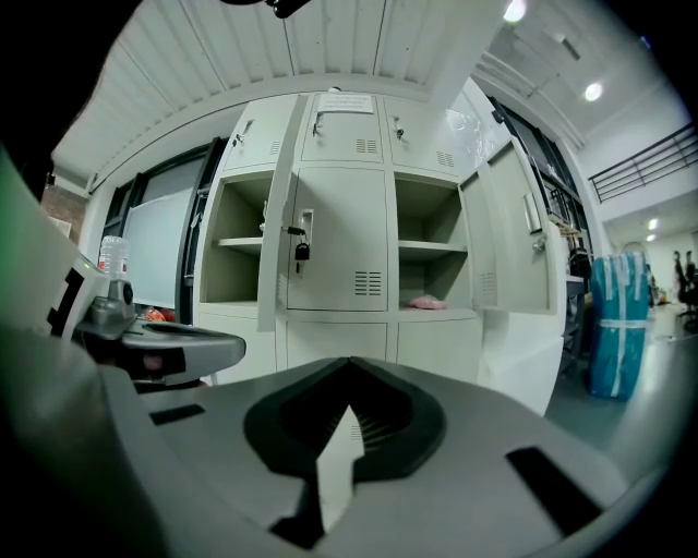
**What's the distance from my viewpoint to the surface at [480, 277] in centimetres? Just the number.**
41

**Which lies at a shorter distance from the camera: the surface at [308, 134] or the surface at [273, 312]?**
surface at [273, 312]

**Range to the surface at [414, 293] in centimetres? Just the number.**
86

**Please tell me the depth of the surface at [386, 185] as seen from the camera. (in centimetres) Just the number.**
45

**Say the depth of the surface at [364, 181]. (in centimetres) Just the number.**
44

**Could you work out the distance between the surface at [480, 277] and the surface at [308, 134] in centimetres? Just the number.**
72

**Let me know whether the surface at [478, 366] is farther from the camera than 20 cm. Answer yes or no.**
yes

